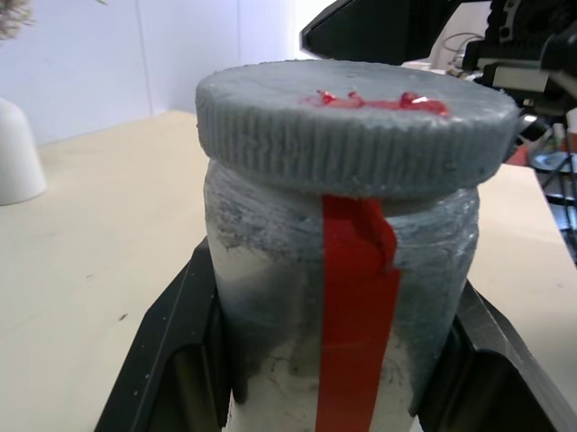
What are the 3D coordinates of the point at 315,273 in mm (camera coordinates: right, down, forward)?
(4, 8, 54)

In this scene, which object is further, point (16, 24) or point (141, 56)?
point (141, 56)

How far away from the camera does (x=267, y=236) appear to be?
0.179 feet

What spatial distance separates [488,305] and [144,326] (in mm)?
63

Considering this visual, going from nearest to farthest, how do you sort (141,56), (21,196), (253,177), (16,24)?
1. (253,177)
2. (16,24)
3. (21,196)
4. (141,56)

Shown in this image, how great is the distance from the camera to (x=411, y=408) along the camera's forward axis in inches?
2.67

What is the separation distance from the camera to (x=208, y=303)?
0.209ft

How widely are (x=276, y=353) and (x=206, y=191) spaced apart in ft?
0.099

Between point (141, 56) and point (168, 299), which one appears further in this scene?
point (141, 56)

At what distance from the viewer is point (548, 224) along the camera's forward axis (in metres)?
0.431

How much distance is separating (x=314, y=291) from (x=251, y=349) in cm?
1.8

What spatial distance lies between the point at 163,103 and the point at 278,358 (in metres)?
0.846

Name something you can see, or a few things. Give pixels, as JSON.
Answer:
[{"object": "jar", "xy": [361, 297]}]

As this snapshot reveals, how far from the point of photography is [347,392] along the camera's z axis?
0.061m

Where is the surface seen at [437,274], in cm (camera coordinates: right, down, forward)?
(2.3, 0.9, 5.6)

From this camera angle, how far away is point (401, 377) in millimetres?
61

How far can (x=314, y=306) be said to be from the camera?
5.5 centimetres

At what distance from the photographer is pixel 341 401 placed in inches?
2.43
